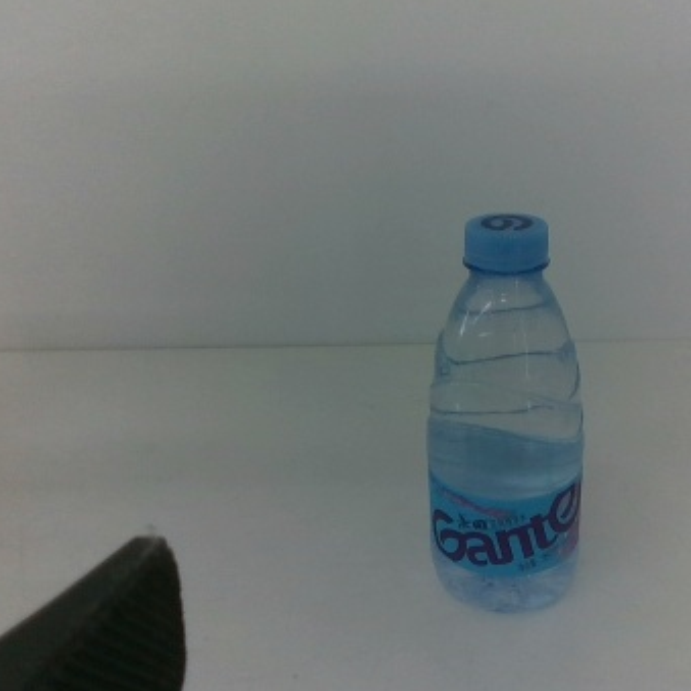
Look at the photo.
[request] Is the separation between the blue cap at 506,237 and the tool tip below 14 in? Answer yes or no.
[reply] Yes
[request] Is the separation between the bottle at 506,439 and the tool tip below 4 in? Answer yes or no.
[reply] No
